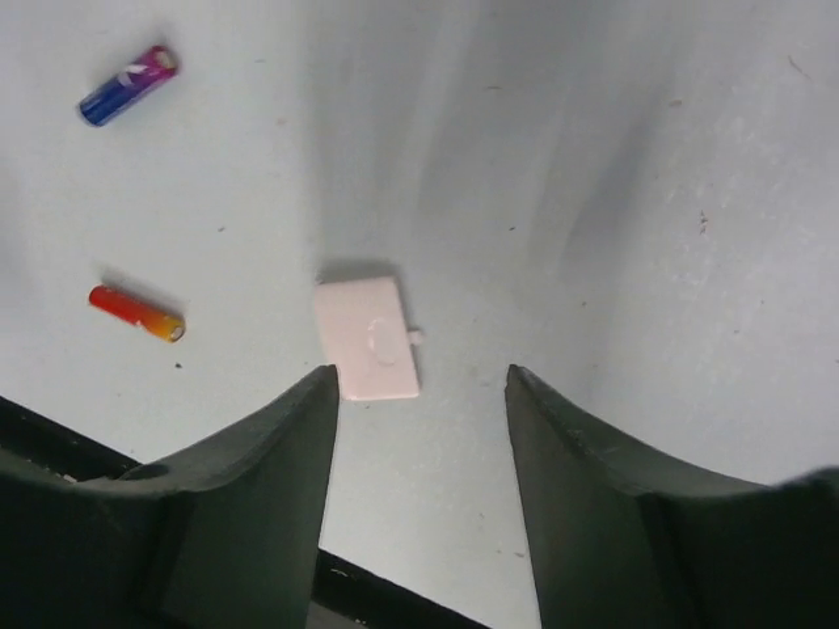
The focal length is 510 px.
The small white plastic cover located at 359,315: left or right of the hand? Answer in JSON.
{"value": "left"}
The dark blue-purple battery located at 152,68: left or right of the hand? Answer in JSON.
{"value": "left"}
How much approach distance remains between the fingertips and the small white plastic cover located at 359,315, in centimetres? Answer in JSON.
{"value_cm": 4.2}
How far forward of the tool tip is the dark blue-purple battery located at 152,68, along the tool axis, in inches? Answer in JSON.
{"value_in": 3.6}
